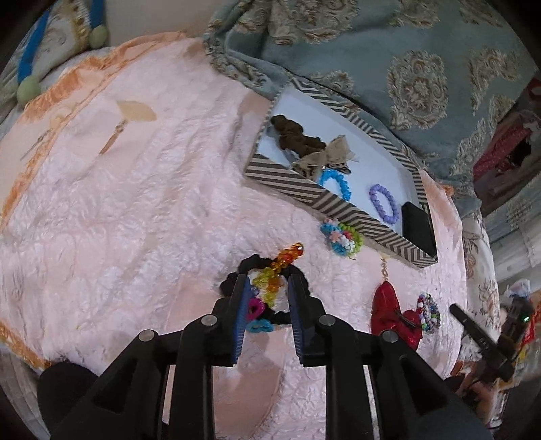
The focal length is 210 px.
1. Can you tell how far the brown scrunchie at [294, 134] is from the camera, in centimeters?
~23.7 cm
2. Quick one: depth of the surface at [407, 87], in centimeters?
~31.2 cm
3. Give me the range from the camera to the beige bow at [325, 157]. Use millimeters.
~228 mm
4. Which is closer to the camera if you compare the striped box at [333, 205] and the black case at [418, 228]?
The striped box
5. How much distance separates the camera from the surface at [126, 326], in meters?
~0.106 m
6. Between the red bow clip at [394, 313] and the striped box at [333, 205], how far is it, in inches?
~5.6 in
